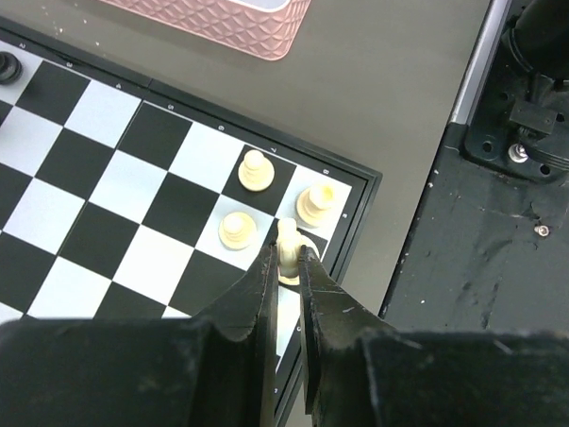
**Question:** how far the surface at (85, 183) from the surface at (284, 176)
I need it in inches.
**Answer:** 4.7 inches

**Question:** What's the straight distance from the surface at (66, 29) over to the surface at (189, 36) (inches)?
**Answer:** 3.5 inches

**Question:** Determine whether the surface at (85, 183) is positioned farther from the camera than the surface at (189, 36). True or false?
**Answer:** false

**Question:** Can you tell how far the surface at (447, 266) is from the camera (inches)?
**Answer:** 9.3 inches

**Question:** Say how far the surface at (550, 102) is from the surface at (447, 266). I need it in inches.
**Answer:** 5.4 inches

